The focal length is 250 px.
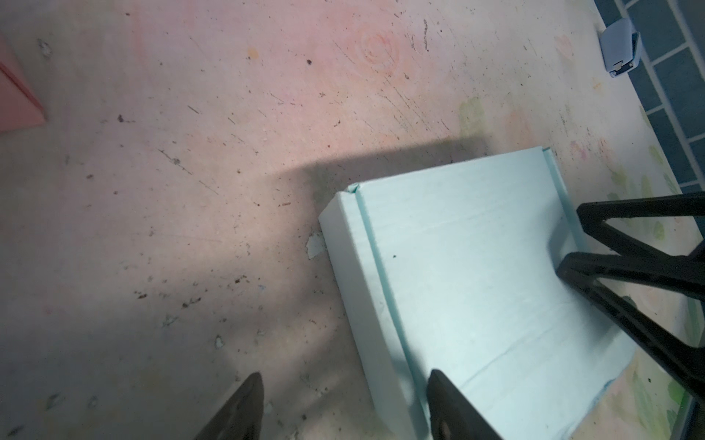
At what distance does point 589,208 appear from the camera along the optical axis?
0.169m

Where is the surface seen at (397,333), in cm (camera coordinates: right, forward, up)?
(2.2, 9.8, -3.5)

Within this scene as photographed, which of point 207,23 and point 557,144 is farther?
point 557,144

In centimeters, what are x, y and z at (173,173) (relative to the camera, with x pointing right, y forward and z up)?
(-7.8, 11.3, 2.9)

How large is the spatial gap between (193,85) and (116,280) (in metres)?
0.092

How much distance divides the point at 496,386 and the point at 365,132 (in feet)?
0.477

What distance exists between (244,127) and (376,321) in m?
0.112

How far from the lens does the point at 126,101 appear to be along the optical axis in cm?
11.1

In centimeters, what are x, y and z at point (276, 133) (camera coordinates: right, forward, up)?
(-3.7, 13.6, 5.5)

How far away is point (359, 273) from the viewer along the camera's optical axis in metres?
0.100

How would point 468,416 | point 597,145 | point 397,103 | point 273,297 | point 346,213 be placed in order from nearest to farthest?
1. point 468,416
2. point 346,213
3. point 273,297
4. point 397,103
5. point 597,145

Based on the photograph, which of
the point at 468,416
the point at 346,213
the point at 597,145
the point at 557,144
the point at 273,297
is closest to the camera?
the point at 468,416

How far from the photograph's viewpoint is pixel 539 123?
24.4cm

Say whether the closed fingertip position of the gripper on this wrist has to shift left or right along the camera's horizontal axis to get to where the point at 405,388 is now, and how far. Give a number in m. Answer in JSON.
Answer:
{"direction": "right", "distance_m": 0.024}

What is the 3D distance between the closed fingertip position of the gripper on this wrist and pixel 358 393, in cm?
4.2

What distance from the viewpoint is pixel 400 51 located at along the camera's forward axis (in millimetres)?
185

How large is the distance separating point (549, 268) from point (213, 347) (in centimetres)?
18.0

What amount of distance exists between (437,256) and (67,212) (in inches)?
6.01

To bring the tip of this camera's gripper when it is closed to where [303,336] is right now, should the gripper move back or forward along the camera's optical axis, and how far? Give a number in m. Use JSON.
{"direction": "forward", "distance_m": 0.028}

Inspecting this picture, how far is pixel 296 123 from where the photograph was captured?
0.142 m

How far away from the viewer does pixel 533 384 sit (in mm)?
120

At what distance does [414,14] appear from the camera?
0.651 feet

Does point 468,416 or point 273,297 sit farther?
point 273,297

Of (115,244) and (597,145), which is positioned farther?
(597,145)

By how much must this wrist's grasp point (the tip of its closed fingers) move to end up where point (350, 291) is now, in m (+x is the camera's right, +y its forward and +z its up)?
(0.004, 0.024, 0.028)

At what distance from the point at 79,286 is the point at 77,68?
0.088 meters

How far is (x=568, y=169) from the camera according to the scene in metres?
0.250
